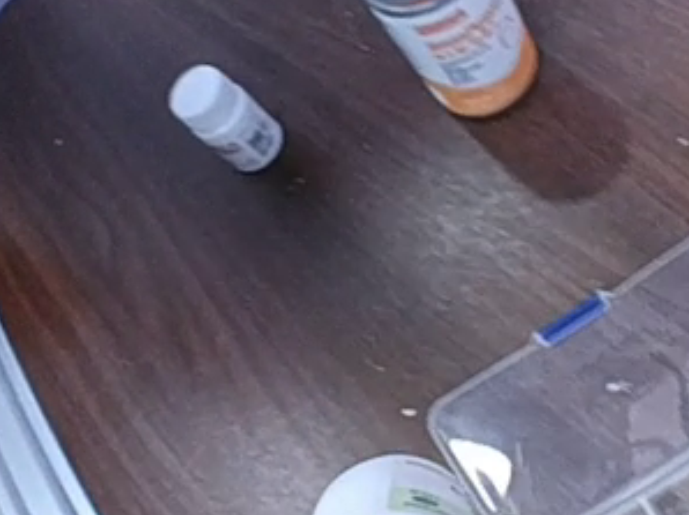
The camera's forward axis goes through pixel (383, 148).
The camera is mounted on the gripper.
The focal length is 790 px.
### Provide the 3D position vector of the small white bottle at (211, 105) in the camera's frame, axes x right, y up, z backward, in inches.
(-3.2, 0.8, -14.3)

